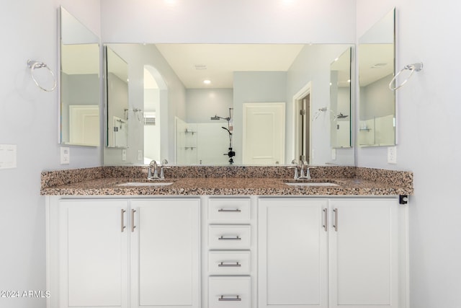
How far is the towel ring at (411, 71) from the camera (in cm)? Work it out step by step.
Edge pixels: (389, 89), (421, 62)
Real span ≈ 22.2 cm
Apparent span = √((421 − 389)² + (89 − 62)²) = 42 px
Focal length ≈ 260 px
Depth = focal length × real span / apparent span = 260 × 22.2 / 42 = 137.4 cm
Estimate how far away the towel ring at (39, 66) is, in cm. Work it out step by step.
Edge pixels: (30, 59), (50, 92)
Real span ≈ 20.0 cm
Apparent span = √((50 − 30)² + (92 − 59)²) = 39 px
Depth = focal length × real span / apparent span = 260 × 20.0 / 39 = 133.3 cm
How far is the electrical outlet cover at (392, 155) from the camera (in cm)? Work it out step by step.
Edge pixels: (391, 146), (392, 163)
Real span ≈ 10.9 cm
Apparent span = √((392 − 391)² + (163 − 146)²) = 17 px
Depth = focal length × real span / apparent span = 260 × 10.9 / 17 = 166.7 cm
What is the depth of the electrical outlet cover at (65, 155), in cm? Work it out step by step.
Edge pixels: (64, 146), (64, 164)
Real span ≈ 11.3 cm
Apparent span = 164 − 146 = 18 px
Depth = focal length × real span / apparent span = 260 × 11.3 / 18 = 163.2 cm
